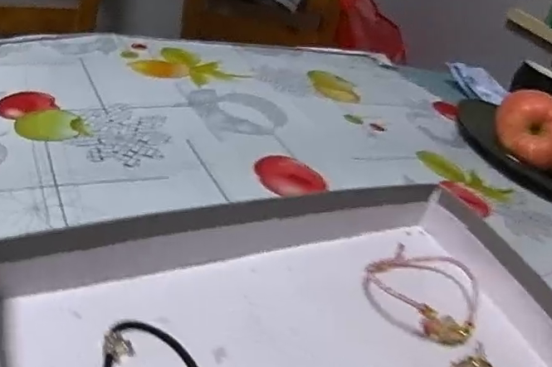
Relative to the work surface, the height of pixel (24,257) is 2.6 centimetres.
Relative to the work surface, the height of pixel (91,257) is 2.0 centimetres.
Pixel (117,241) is 2.6 centimetres above the work surface.
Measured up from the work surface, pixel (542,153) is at 4.7 centimetres.
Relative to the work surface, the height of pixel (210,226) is 2.7 centimetres.
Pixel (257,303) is 0.0 centimetres above the work surface.
